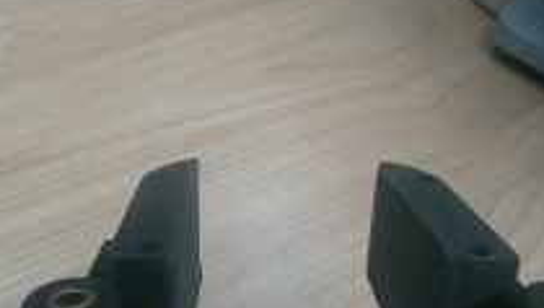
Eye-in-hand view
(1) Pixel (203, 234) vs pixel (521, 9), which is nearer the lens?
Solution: Pixel (203, 234).
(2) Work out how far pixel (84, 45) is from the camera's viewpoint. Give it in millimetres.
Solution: 221 mm.
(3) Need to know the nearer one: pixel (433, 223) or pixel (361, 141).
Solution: Pixel (433, 223).
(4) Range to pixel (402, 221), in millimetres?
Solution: 93 mm.
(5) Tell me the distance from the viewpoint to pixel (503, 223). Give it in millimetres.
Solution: 200 mm.
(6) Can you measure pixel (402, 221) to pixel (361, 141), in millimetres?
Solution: 123 mm.
